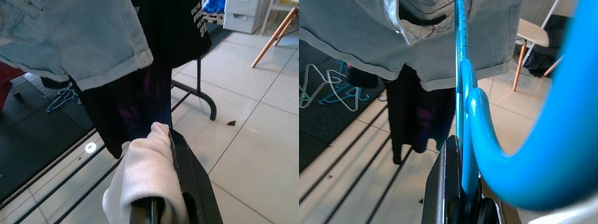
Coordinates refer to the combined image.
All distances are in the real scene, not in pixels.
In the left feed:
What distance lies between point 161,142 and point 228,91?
1.072 metres

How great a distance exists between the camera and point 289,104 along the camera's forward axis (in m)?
0.937

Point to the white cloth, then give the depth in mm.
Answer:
(145,182), 63 mm

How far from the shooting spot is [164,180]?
6.4cm

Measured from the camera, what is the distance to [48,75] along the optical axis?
42.8cm

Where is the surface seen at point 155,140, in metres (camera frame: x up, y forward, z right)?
(-0.014, 0.085, 0.004)

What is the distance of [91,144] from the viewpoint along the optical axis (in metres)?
0.961

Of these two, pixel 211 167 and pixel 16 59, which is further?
pixel 211 167

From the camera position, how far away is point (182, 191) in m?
0.063

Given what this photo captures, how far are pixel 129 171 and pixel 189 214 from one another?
0.99 inches

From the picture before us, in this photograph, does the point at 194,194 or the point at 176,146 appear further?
the point at 176,146

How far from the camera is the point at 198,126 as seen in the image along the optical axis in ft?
3.086

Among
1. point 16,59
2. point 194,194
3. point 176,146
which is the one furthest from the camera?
point 16,59

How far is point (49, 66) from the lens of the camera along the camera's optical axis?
41.6cm

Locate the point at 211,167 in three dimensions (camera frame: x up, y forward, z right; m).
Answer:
(-0.249, 0.802, 0.274)

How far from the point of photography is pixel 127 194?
65mm

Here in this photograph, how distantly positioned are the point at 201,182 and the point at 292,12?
1.395m

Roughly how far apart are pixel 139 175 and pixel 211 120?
0.943 meters
